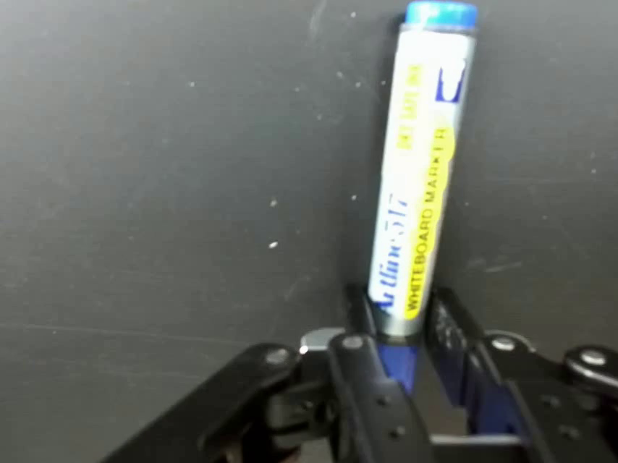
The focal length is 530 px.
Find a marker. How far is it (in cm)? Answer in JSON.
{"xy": [437, 27], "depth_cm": 12.9}
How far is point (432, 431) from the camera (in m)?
0.193
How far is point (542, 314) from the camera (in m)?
0.177
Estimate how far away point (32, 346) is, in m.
0.172
